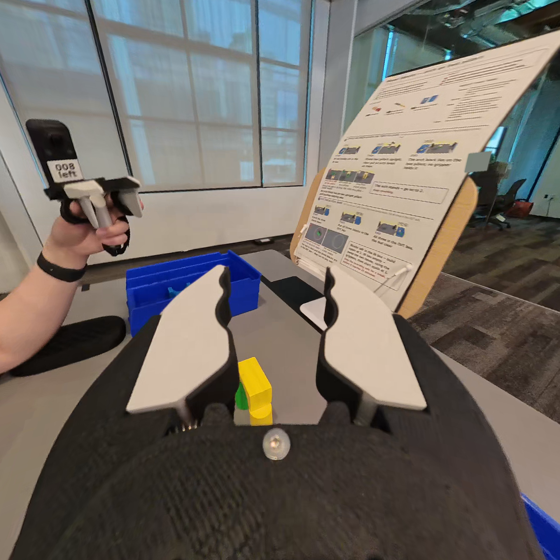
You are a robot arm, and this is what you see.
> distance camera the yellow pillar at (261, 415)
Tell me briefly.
The depth of the yellow pillar at (261, 415) is 0.301 meters.
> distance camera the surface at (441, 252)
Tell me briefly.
The depth of the surface at (441, 252) is 0.326 meters.
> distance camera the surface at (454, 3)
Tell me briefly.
The depth of the surface at (454, 3) is 2.592 meters.
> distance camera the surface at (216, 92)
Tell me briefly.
The depth of the surface at (216, 92) is 2.628 meters.
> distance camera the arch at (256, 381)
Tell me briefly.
The depth of the arch at (256, 381) is 0.312 meters.
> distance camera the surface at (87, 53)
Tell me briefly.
The depth of the surface at (87, 53) is 2.041 meters.
